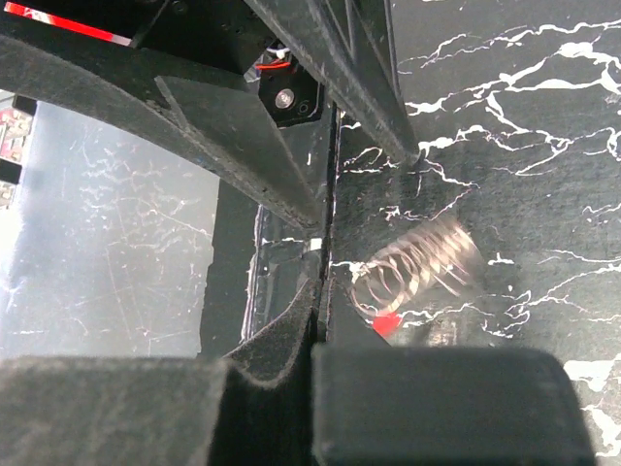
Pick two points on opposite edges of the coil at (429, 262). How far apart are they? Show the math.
Real size ≈ 9.7 cm
Endpoints: (352, 284), (476, 249)
Size in the image = √((476 - 352)² + (284 - 249)²) = 129 px
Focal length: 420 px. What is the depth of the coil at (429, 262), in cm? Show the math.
Distance = focal length · real size / size in the image = 420 · 9.7 / 129 = 31.6 cm
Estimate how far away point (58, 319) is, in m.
0.481
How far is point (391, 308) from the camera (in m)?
0.312
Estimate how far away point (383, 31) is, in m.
0.147
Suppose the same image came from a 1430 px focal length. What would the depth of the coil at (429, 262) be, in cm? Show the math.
Distance = focal length · real size / size in the image = 1430 · 9.7 / 129 = 107.5 cm
